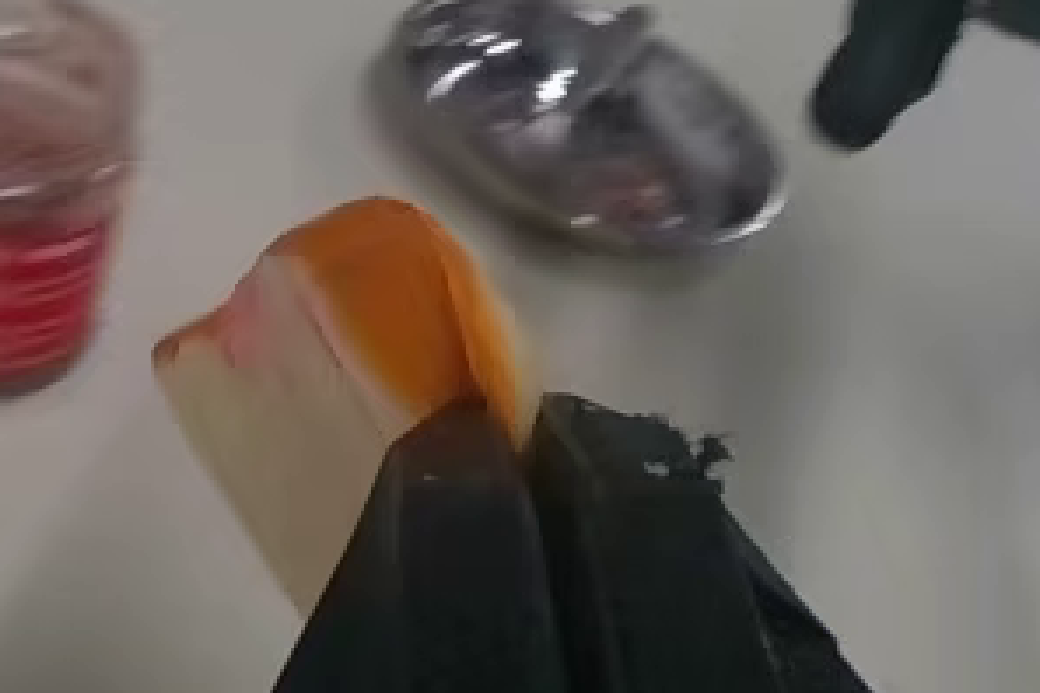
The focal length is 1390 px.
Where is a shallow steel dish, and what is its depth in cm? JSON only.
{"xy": [583, 120], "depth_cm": 48.5}
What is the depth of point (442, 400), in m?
0.09
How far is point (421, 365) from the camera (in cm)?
9.5
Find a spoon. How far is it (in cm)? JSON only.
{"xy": [614, 57], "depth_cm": 49.5}
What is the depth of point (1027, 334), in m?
0.49
